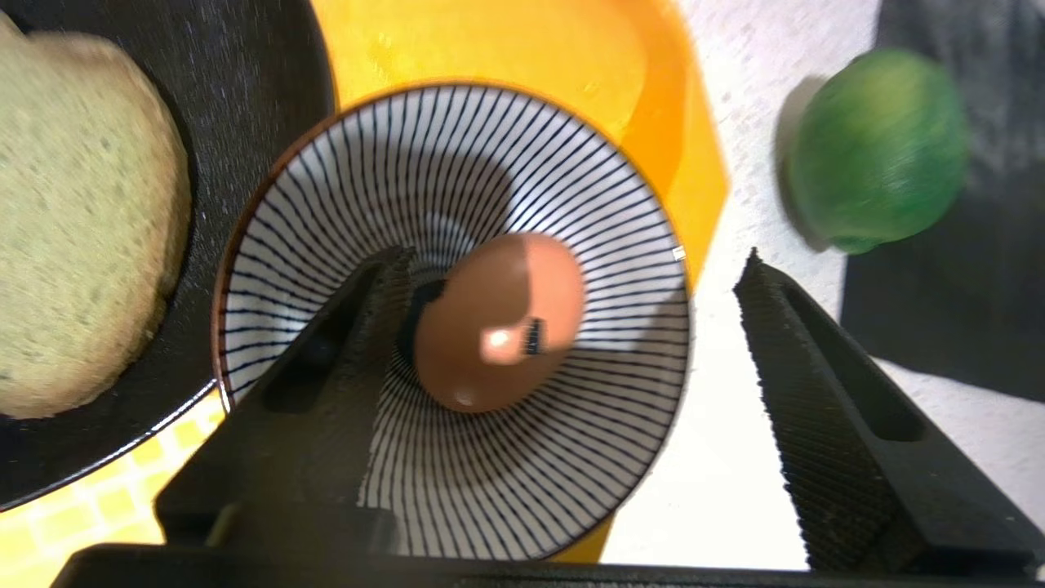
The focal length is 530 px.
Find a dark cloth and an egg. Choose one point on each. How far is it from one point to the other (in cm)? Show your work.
Dark cloth: pixel (939, 311), depth ≈ 28.2 cm
Egg: pixel (498, 322), depth ≈ 13.6 cm
Offset across the image ≈ 22.9 cm
Depth offset = 28.2 - 13.6 = 14.6 cm
Total distance = √(offset across the image² + depth offset²) = √(22.9² + 14.6²) = 27.2 cm
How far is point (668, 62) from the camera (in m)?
0.209
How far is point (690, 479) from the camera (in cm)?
21.1
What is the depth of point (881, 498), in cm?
6.8
